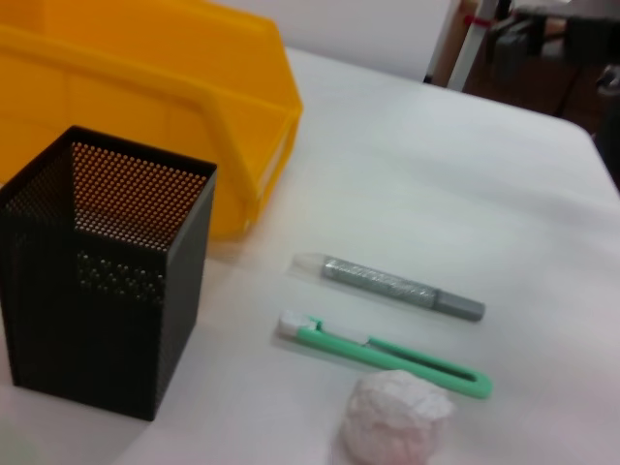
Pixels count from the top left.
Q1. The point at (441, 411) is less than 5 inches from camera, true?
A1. No

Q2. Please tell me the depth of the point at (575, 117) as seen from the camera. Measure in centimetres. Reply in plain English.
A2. From where the picture was taken, the point at (575, 117) is about 233.4 centimetres away.

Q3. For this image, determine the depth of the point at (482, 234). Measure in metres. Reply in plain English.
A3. The point at (482, 234) lies at roughly 0.489 metres from the camera.

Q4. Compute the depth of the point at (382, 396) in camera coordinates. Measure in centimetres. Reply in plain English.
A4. The distance from the camera to the point at (382, 396) is 29.6 centimetres.

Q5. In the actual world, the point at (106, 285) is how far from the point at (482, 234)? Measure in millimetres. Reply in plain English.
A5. As the crow flies, the point at (106, 285) to the point at (482, 234) is 337 millimetres.

